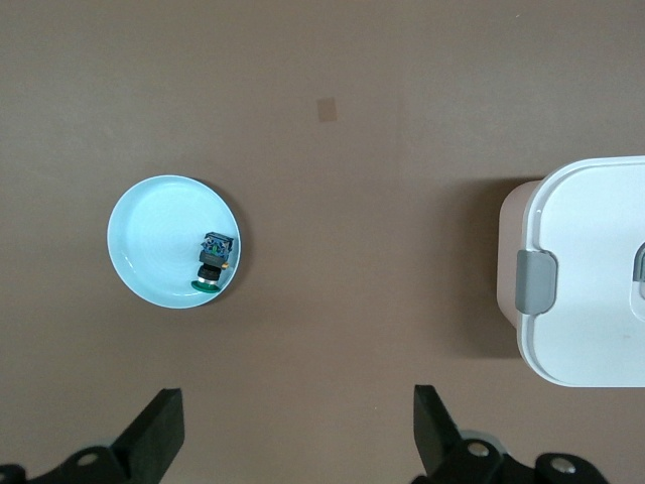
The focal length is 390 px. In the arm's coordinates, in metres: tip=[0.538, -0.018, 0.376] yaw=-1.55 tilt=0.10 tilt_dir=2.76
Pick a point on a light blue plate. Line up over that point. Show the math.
Light blue plate: at (162, 219)
Spot straight below the gripper: (329, 240)
Offset right in the picture ≈ -0.232 m
Offset up in the picture ≈ 0.033 m
Picture right, in the arm's axes = (cos(yaw), sin(yaw)) = (cos(-1.55), sin(-1.55)) = (0.021, -1.000)
Picture up, in the arm's axes = (-sin(yaw), cos(yaw)) = (1.000, 0.021)
Move = offset right × picture right + offset up × picture up = -0.232 × (0.021, -1.000) + 0.033 × (1.000, 0.021) = (0.028, 0.233) m
Goal = tip + move = (0.538, -0.018) + (0.028, 0.233) = (0.566, 0.215) m
Length of the move = √(0.028² + 0.233²) = 0.235 m
Lined up already (within 0.02 m)? 0.235 ≥ 0.02, so no
